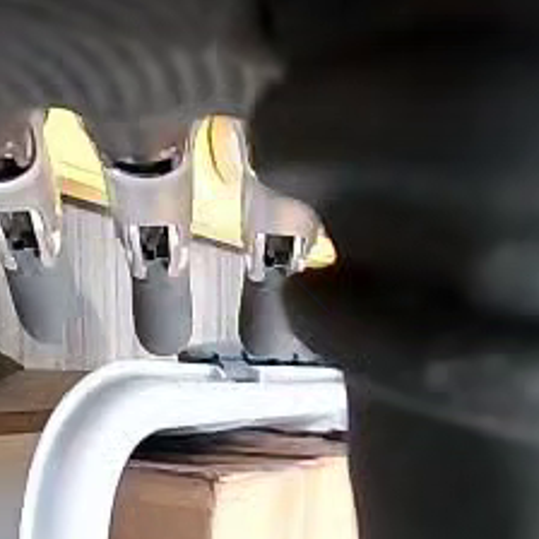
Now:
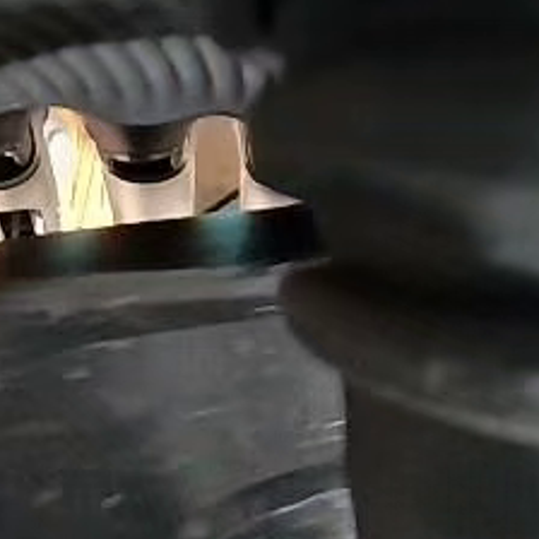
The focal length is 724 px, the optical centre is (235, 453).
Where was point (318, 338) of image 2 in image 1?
on the gripper
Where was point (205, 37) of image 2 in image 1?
on the gripper
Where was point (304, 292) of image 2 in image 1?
on the gripper
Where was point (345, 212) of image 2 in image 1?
on the gripper
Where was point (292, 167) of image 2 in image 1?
on the gripper
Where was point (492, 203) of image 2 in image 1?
on the gripper
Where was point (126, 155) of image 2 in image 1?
on the gripper
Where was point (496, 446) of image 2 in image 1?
on the gripper
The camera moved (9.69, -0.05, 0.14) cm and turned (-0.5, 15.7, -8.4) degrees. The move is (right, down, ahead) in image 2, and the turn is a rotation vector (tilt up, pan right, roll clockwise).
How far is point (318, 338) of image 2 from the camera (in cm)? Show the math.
In image 1: it moves with the camera, so can't triangulate
Estimated depth ≈ 6.5 cm
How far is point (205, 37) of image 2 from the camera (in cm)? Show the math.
In image 1: it moves with the camera, so can't triangulate
Estimated depth ≈ 7.1 cm
